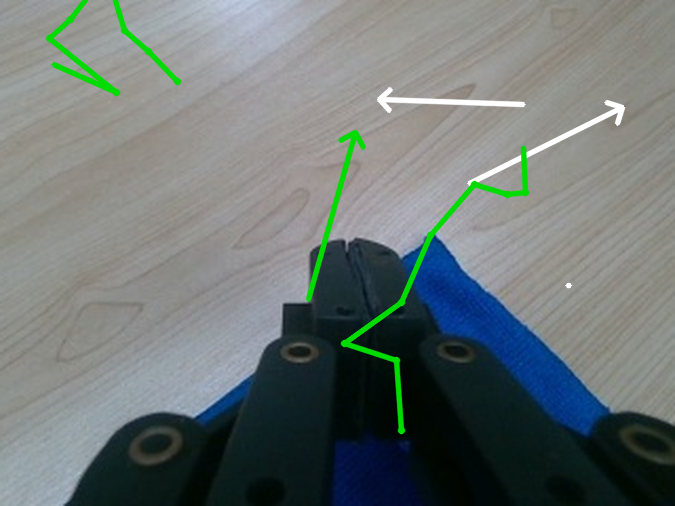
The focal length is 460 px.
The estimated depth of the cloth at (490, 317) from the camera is 164 mm.
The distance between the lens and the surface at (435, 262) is 171 mm.
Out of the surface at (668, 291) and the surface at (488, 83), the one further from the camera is the surface at (488, 83).
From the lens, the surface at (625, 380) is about 166 mm away.
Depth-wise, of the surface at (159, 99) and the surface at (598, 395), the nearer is the surface at (598, 395).
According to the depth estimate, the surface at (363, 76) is 206 mm from the camera.
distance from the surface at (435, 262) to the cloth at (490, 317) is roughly 27 mm
